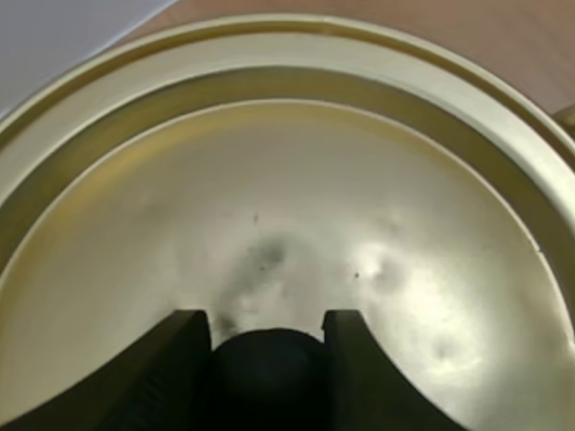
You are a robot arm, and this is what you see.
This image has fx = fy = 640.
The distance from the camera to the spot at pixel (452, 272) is 13.9 cm.
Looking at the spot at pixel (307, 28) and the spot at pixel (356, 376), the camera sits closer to the spot at pixel (356, 376).
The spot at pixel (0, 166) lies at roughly 14.3 cm from the camera.
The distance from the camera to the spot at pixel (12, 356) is 14.4 cm.
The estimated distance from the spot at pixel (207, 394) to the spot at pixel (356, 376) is 4.0 cm.
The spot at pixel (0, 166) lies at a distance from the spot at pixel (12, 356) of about 4.1 cm.
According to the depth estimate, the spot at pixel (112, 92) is 14.4 cm from the camera.
